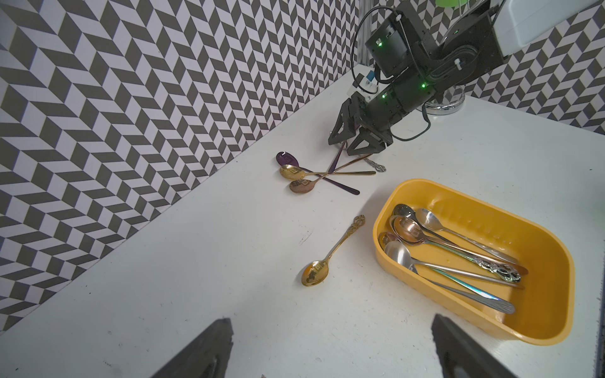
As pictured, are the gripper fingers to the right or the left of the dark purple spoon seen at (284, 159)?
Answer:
right
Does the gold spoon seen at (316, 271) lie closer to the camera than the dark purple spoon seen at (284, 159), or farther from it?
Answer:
closer
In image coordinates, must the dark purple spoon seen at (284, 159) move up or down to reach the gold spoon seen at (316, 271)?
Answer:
down
